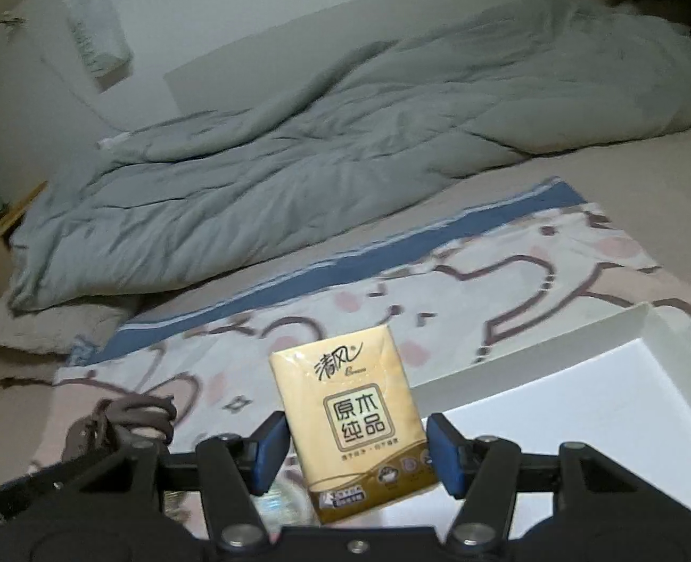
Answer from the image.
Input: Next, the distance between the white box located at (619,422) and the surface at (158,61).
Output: about 134.9 centimetres
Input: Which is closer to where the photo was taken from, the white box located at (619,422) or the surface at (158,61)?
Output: the white box located at (619,422)
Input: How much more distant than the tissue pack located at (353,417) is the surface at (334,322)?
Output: about 38.7 centimetres
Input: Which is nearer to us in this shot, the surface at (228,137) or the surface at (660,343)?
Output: the surface at (660,343)
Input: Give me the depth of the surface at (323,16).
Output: about 96.9 centimetres
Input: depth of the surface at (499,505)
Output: about 5.8 centimetres
